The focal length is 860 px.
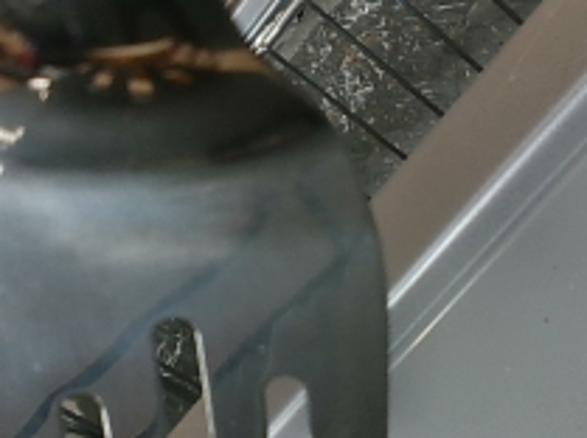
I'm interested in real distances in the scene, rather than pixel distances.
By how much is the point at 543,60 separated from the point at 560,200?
0.088ft

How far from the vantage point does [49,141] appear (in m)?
0.08

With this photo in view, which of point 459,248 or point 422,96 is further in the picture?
point 422,96

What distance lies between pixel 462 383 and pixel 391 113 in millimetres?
177

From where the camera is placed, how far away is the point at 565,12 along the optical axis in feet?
0.54

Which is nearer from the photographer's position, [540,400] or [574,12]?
[574,12]

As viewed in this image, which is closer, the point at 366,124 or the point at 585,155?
the point at 585,155

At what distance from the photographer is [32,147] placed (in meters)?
0.08

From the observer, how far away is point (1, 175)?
0.08 m

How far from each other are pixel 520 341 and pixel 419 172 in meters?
0.04

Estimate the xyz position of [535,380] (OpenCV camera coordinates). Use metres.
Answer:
(0.051, 0.034, 0.181)

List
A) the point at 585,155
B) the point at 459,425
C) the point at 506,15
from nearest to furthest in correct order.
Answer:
the point at 585,155
the point at 459,425
the point at 506,15

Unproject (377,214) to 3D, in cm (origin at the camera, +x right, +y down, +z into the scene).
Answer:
(1.8, -0.1, 17.9)

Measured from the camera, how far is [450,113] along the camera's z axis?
6.89 inches

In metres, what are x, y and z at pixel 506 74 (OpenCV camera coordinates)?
(0.041, -0.028, 0.168)

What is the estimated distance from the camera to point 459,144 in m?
0.17

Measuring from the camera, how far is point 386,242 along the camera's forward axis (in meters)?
0.17

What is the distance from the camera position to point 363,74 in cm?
33.1

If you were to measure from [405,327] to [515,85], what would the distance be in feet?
0.17

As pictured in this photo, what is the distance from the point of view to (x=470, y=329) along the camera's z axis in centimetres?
17.4

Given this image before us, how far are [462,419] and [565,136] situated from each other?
0.06m

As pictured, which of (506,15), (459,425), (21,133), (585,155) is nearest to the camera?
(21,133)
